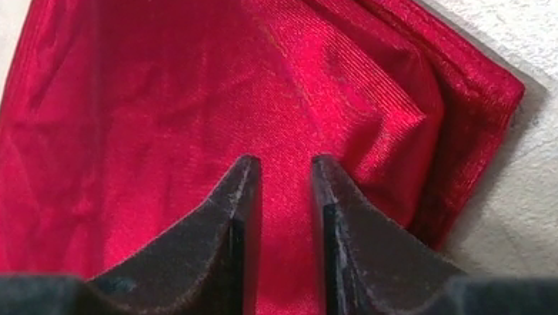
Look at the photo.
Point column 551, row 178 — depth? 0.113 metres
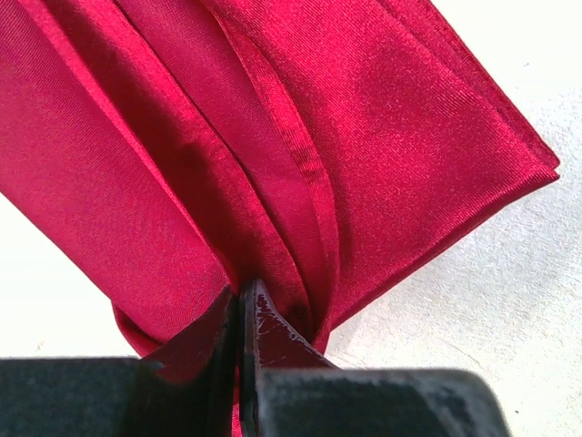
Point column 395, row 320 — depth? 0.163 metres
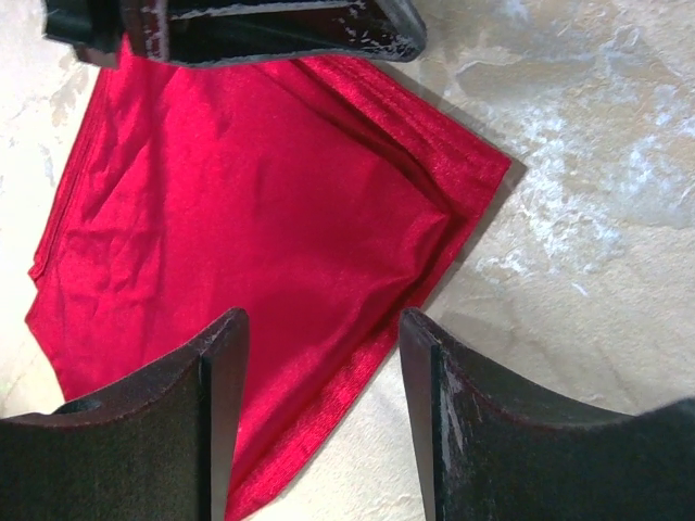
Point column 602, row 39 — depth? 0.130 metres
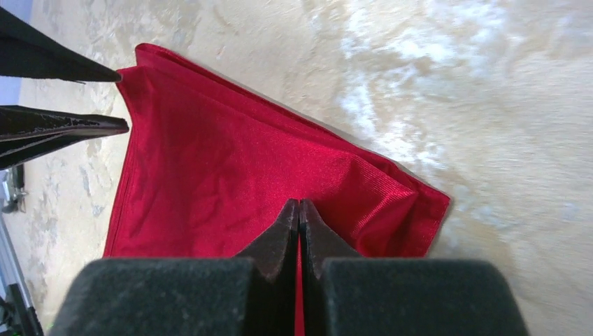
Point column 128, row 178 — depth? 0.264 metres
